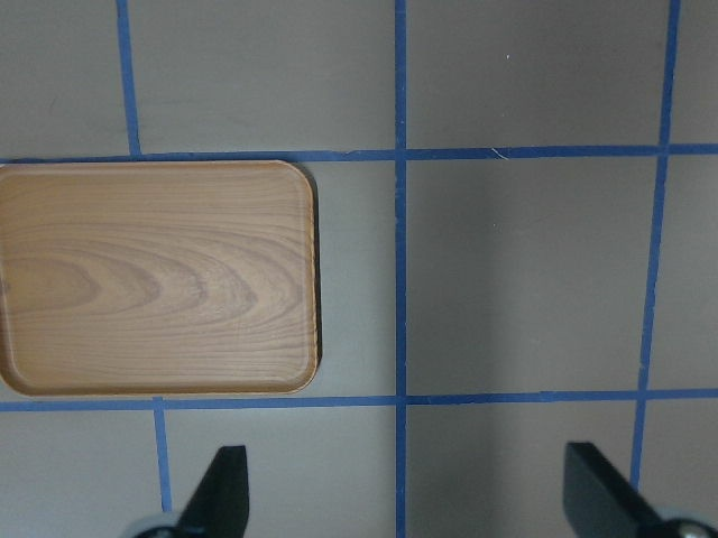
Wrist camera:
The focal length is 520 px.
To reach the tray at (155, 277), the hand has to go left.
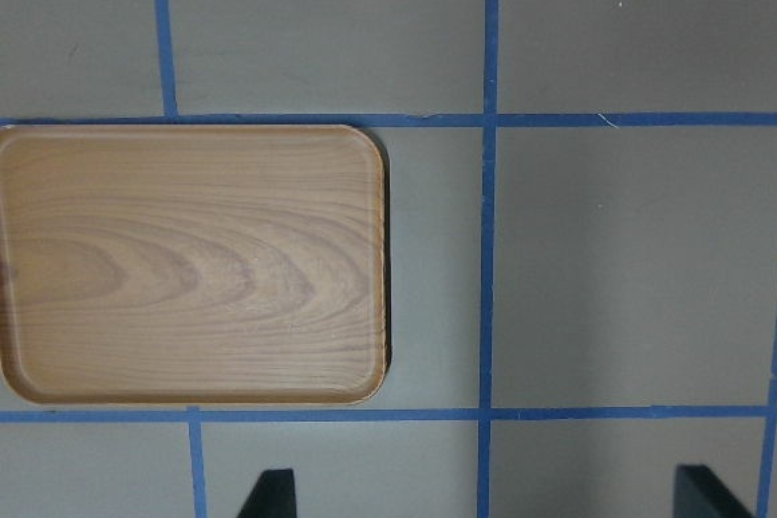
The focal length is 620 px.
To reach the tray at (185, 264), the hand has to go left.
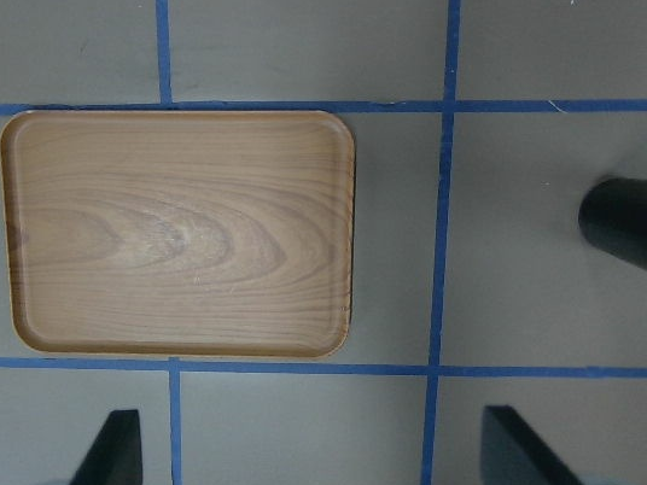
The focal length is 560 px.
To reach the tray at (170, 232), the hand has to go left.
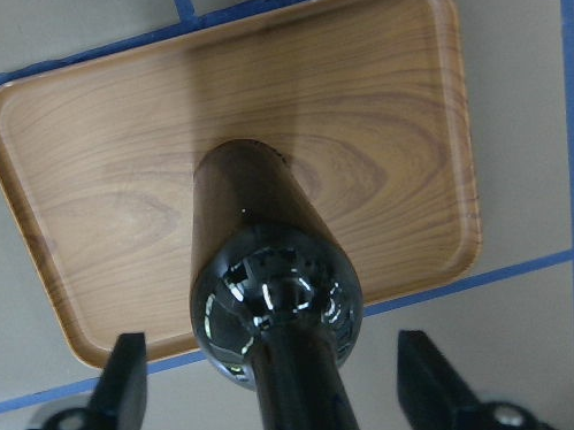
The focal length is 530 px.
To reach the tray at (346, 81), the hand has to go right.
